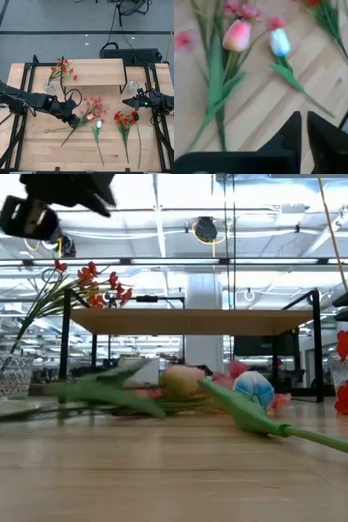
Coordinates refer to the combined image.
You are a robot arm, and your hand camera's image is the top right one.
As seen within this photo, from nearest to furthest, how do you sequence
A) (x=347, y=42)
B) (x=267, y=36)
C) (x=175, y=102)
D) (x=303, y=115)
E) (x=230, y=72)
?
(x=175, y=102) < (x=230, y=72) < (x=267, y=36) < (x=303, y=115) < (x=347, y=42)

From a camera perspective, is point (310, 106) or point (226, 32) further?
point (310, 106)

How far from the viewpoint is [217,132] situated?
0.836ft

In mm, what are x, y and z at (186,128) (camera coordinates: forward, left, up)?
(237, 102, -58)

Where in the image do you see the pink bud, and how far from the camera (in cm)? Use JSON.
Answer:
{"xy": [237, 36], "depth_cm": 23.0}

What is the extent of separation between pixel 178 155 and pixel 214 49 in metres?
0.157

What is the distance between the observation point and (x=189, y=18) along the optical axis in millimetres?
239

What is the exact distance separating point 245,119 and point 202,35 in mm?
147

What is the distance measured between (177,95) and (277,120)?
0.168 meters

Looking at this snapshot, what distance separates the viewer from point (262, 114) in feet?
0.942

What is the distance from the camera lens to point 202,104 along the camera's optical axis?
24.6 centimetres

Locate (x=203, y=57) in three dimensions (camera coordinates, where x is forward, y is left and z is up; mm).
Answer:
(246, 82, 43)

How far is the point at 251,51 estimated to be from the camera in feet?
0.911

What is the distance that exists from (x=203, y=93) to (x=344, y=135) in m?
0.219

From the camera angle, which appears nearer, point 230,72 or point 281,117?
point 230,72

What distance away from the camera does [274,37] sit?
264mm

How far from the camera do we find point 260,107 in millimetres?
286

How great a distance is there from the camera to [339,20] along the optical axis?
383mm
